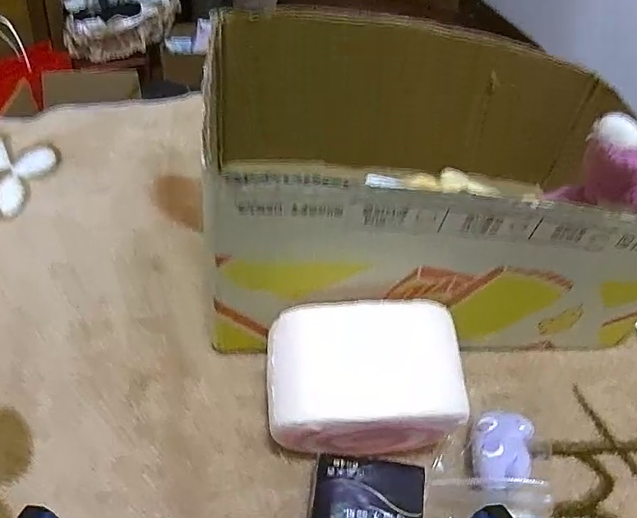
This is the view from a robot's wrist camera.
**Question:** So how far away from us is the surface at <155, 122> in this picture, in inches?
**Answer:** 13.7 in

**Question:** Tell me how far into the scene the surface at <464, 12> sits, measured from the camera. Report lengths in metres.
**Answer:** 1.992 m

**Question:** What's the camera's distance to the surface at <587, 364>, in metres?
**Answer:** 0.268 m

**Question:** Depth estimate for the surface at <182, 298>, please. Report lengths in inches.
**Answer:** 10.0 in

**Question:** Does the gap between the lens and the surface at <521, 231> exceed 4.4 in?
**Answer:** Yes

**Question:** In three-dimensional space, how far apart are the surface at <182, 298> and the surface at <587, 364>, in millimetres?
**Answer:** 234 mm

